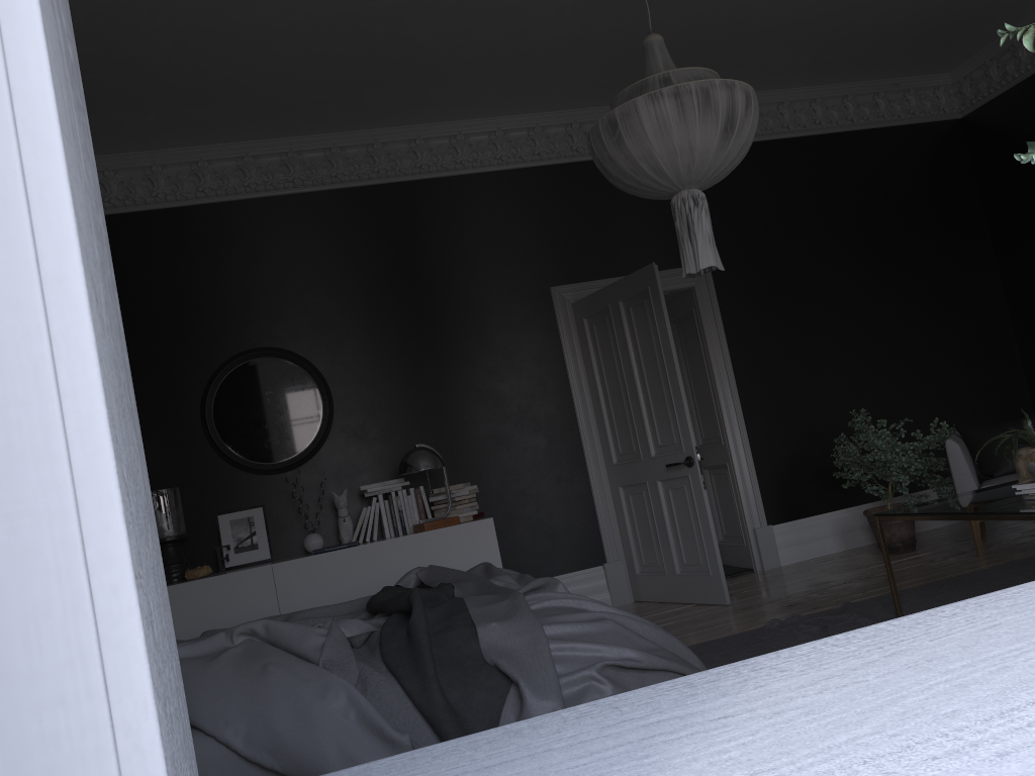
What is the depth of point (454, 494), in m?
6.439
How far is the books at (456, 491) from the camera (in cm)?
647.5
